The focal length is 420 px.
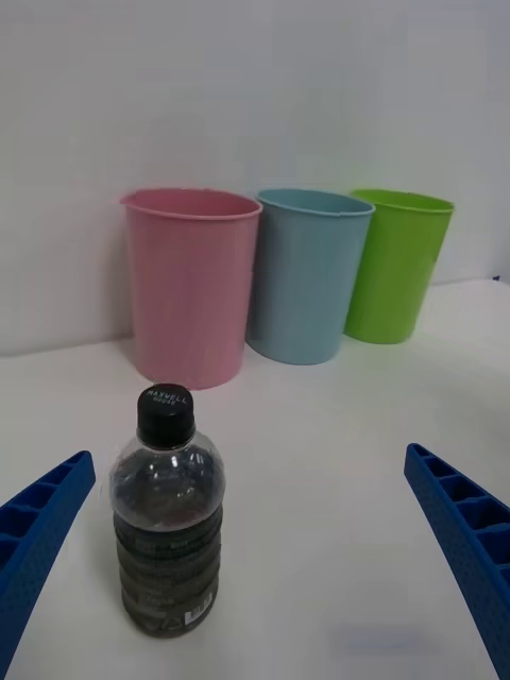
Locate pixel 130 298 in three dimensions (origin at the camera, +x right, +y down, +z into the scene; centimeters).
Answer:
(-18.2, -6.5, 61.6)

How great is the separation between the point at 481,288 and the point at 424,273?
0.413 meters

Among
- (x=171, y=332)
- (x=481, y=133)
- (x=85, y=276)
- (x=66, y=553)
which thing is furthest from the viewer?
(x=481, y=133)

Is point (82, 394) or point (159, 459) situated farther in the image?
point (82, 394)

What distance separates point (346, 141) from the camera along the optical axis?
2.159ft

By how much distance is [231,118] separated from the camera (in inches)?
22.11

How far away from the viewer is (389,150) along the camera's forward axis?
27.63 inches

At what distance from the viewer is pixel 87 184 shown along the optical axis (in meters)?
0.521

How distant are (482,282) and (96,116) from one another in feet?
3.008

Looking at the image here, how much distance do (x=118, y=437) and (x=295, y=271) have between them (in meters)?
0.297

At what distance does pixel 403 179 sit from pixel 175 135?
423 millimetres

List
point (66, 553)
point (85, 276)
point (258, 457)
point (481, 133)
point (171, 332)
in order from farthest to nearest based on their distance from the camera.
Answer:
point (481, 133), point (85, 276), point (171, 332), point (258, 457), point (66, 553)

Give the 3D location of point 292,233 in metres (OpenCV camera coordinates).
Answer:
(0.049, -0.137, 0.524)

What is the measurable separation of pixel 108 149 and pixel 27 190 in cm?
11.0

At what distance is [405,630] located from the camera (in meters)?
0.295

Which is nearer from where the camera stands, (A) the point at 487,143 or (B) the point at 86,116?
(B) the point at 86,116

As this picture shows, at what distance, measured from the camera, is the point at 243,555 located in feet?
1.107

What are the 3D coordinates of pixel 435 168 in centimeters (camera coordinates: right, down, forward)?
(33.6, -32.2, 76.7)

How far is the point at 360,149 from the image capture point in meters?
0.676

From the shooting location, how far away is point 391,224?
0.598 meters

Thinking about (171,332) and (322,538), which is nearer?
(322,538)

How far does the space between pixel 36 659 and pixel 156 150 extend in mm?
528

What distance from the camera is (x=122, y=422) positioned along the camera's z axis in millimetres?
471
